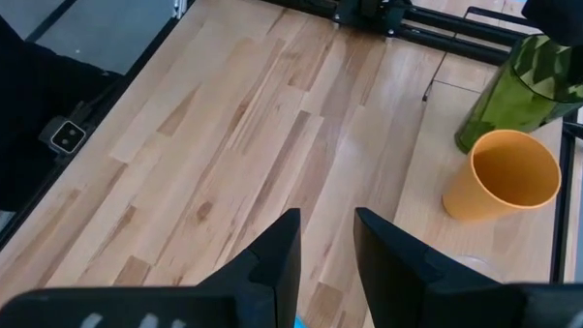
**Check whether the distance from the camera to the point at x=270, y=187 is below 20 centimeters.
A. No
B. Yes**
A

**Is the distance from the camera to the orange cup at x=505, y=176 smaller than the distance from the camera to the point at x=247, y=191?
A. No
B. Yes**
B

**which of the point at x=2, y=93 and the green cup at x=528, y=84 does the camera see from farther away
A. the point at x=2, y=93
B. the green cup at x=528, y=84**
A

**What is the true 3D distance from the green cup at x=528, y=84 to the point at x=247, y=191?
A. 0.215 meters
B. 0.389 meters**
B

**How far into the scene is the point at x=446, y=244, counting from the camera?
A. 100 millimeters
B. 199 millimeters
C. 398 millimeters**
C

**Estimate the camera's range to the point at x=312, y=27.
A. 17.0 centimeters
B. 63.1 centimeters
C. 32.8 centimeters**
B

